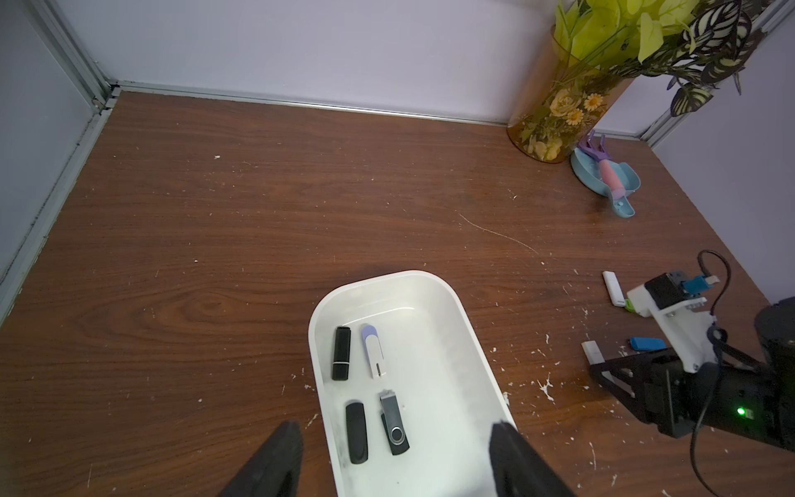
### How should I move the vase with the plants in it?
Keep it upright, using a steady grip.

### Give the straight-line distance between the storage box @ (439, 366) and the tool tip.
roughly 25.4 cm

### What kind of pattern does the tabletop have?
The tabletop has a brown wood-grain pattern.

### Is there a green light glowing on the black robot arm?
Yes, a small green light is lit on the arm.

